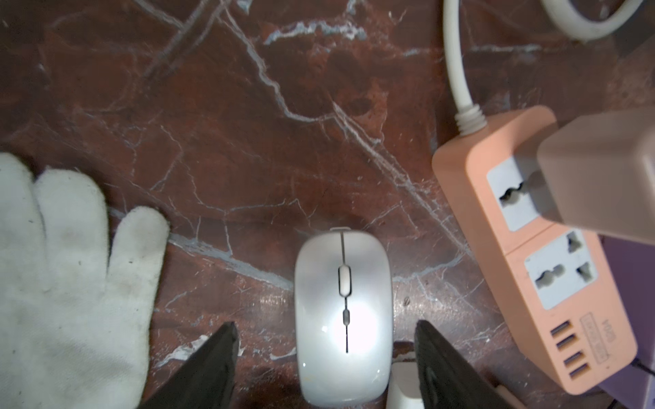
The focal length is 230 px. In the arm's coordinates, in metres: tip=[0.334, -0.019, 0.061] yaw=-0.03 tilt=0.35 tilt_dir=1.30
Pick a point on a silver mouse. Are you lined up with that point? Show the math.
Silver mouse: pixel (343, 311)
Going straight down, the gripper lands at: (321, 296)
Error right in the image ≈ 0.011 m
Error up in the image ≈ -0.008 m
Image right, in the arm's axes = (cos(yaw), sin(yaw)) = (cos(-0.03), sin(-0.03)) = (1.000, -0.030)
Image up, in the arm's axes = (-sin(yaw), cos(yaw)) = (0.030, 1.000)
Move = error right × image right + error up × image up = 0.011 × (1.000, -0.030) + (-0.008) × (0.030, 1.000) = (0.011, -0.008) m
New position = tip + move = (0.334, -0.019) + (0.011, -0.008) = (0.345, -0.027) m
Length of the move = √(0.011² + (-0.008)²) = 0.014 m
Lined up (within 0.02 m)? 0.014 < 0.02, so yes
